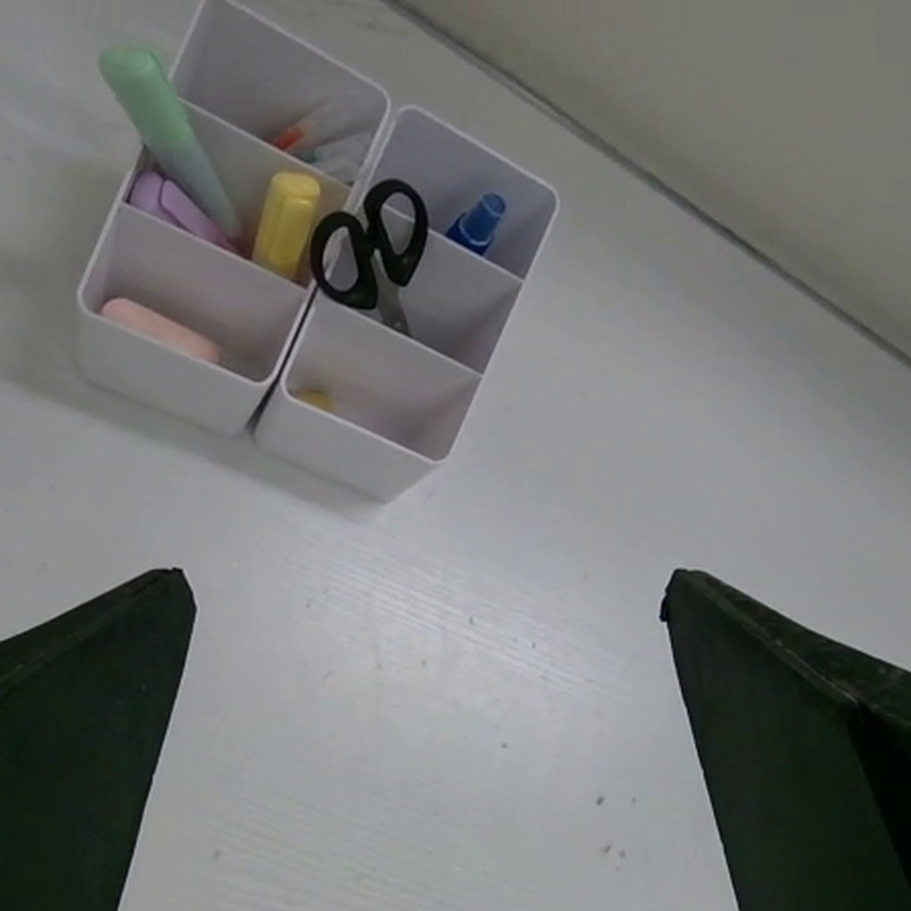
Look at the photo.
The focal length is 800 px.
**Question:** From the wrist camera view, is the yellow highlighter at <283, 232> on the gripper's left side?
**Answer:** yes

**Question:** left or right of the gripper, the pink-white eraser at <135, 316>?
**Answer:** left

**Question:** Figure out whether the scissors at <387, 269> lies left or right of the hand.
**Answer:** left

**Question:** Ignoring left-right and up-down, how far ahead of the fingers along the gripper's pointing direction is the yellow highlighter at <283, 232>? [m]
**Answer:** 0.257 meters

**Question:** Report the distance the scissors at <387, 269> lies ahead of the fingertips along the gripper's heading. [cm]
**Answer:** 26.0 centimeters

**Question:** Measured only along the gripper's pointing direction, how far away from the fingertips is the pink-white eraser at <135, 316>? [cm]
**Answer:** 23.5 centimeters

